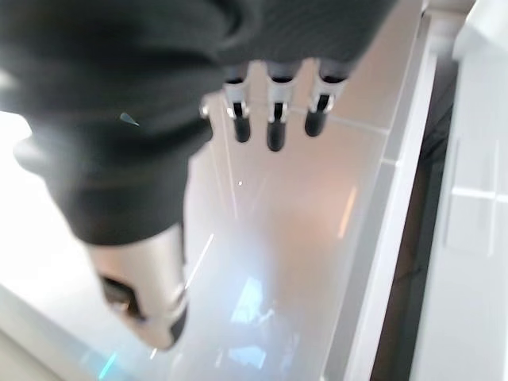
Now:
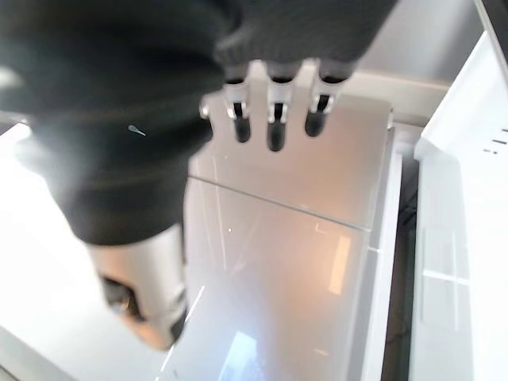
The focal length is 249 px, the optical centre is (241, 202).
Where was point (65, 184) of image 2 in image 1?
on the gripper
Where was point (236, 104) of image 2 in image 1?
on the gripper
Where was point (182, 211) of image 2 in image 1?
on the gripper
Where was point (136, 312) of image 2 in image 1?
on the gripper
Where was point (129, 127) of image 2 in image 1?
on the gripper
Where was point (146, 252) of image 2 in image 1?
on the gripper
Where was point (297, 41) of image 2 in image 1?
on the gripper
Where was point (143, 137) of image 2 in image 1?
on the gripper
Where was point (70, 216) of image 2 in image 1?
on the gripper
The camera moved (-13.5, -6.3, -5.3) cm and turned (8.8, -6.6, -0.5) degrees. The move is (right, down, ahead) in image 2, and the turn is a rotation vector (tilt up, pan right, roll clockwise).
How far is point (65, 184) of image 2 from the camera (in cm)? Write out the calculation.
Match in image 1: it moves with the camera, so can't triangulate
Depth ≈ 6.0 cm
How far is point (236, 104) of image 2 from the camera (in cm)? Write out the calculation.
Match in image 1: it moves with the camera, so can't triangulate
Depth ≈ 16.3 cm
